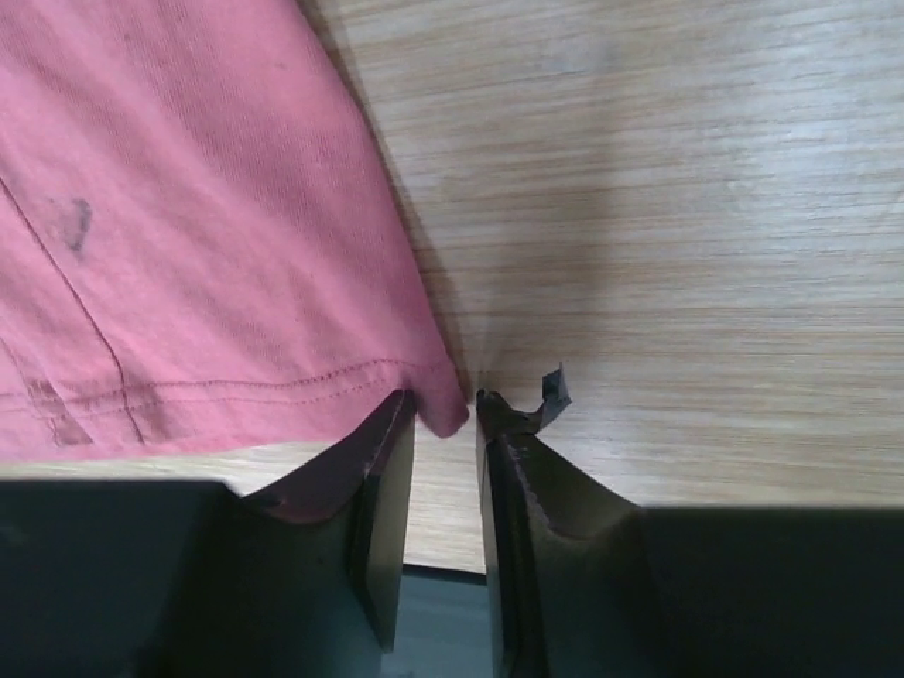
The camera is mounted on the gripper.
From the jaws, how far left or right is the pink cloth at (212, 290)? left 0.06 m
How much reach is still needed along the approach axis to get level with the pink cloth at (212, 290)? approximately 0.02 m
